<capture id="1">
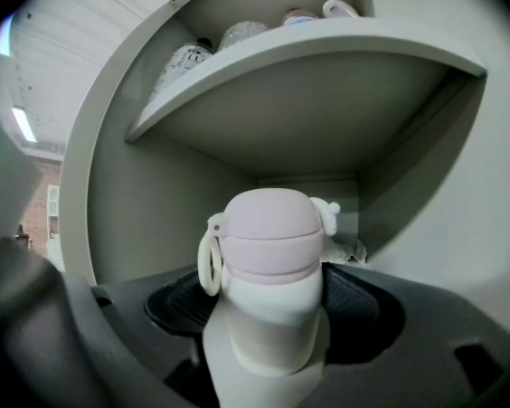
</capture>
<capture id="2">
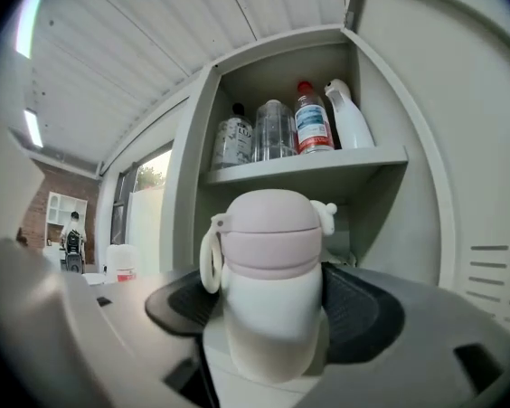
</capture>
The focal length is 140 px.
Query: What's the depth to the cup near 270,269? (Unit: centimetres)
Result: 6.2 centimetres
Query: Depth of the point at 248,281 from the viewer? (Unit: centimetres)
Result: 6.7 centimetres
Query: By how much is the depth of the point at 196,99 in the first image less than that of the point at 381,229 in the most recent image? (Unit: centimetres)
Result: 9.5 centimetres
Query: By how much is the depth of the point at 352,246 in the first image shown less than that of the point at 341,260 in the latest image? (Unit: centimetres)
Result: 6.0 centimetres
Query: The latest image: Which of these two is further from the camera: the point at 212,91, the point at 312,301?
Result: the point at 212,91
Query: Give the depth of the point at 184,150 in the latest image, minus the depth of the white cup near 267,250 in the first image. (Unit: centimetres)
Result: 9.6 centimetres
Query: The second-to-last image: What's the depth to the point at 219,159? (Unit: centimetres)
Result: 22.5 centimetres
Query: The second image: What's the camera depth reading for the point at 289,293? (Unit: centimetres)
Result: 6.2 centimetres
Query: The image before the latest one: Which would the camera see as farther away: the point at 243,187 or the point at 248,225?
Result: the point at 243,187
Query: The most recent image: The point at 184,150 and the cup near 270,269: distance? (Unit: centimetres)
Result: 16.8 centimetres
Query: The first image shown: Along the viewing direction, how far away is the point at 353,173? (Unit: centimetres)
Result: 27.8 centimetres
